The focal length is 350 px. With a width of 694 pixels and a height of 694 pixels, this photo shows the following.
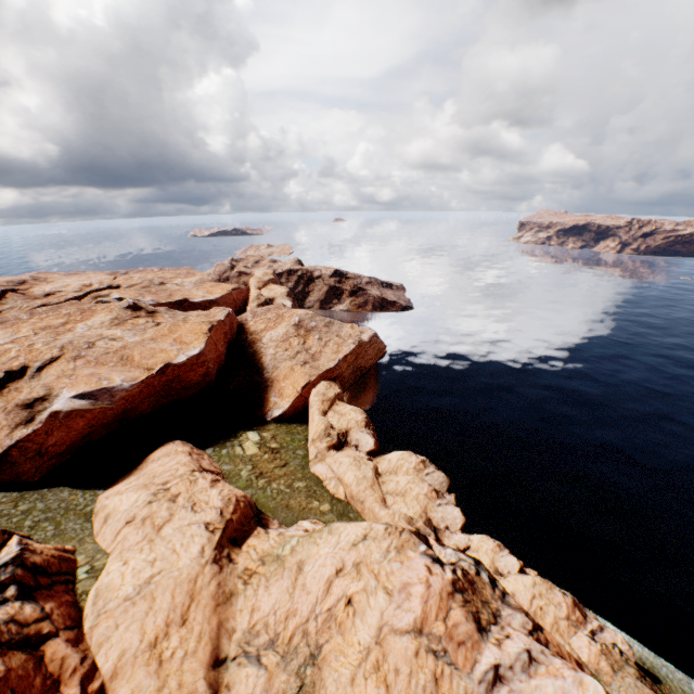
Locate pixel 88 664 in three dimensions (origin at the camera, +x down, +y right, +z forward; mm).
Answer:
(14953, -12193, 16359)

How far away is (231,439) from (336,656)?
25.6 metres

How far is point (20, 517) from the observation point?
2528 cm

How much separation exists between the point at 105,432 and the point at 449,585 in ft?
113

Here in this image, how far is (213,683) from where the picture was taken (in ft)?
55.2

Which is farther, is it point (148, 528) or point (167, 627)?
point (148, 528)

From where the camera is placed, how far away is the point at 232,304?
247 feet

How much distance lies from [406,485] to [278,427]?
697 inches

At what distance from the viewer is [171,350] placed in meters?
42.4

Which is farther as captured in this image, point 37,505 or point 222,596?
point 37,505

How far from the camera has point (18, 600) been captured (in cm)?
1656

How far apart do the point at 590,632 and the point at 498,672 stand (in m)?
9.84

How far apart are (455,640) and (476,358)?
51885 millimetres

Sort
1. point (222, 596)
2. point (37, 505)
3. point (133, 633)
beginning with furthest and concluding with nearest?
point (37, 505) → point (222, 596) → point (133, 633)

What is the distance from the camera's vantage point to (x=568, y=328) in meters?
77.2

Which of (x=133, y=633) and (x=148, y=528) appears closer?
(x=133, y=633)

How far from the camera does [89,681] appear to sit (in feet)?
52.2

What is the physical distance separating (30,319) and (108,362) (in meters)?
24.2

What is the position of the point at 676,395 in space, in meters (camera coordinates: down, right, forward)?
(7.27, 49.56, 52.25)

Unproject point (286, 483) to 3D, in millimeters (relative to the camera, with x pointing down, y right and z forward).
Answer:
(13138, -5810, 33500)

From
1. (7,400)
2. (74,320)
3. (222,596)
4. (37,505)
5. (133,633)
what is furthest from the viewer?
(74,320)

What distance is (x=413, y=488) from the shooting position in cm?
3234

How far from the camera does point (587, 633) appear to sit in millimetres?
21234
